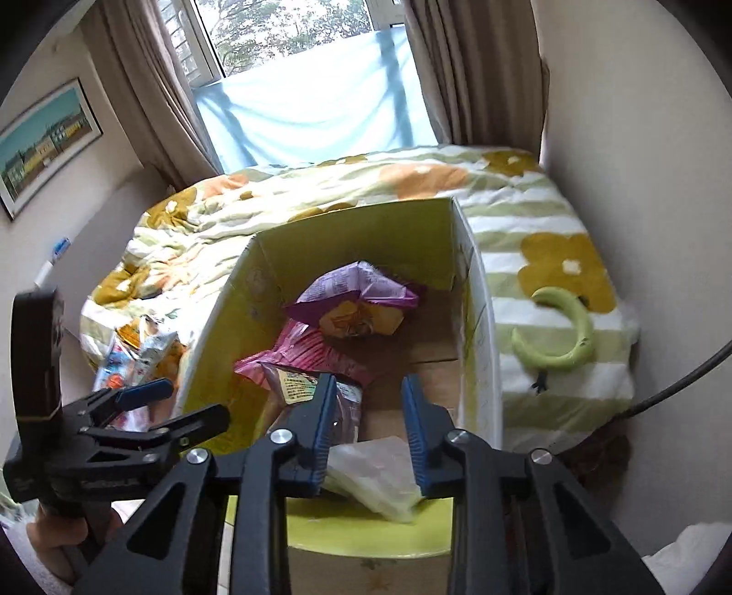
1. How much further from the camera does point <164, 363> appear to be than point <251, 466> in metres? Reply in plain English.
Point <164, 363> is 0.254 m farther back.
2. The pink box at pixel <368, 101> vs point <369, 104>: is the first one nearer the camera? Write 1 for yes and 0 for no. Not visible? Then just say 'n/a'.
n/a
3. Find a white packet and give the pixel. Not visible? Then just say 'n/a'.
<379, 476>
